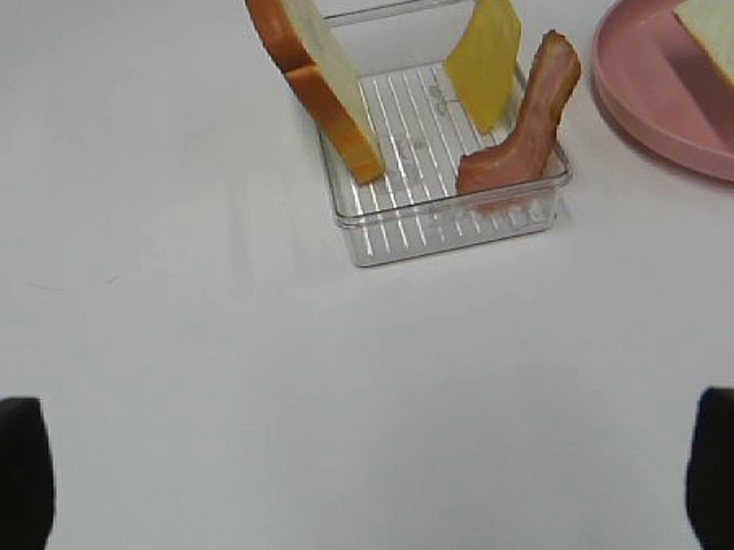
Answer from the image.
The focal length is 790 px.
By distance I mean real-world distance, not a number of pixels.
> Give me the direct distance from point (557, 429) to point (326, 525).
Around 4.7 inches.
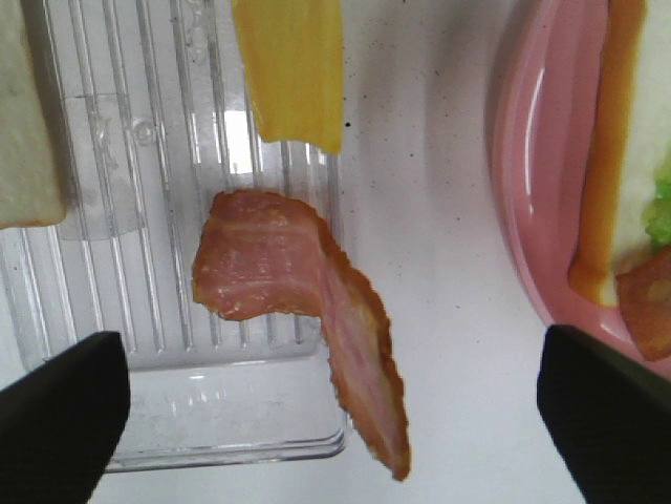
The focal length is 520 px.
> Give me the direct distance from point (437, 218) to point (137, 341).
Around 5.0 inches.
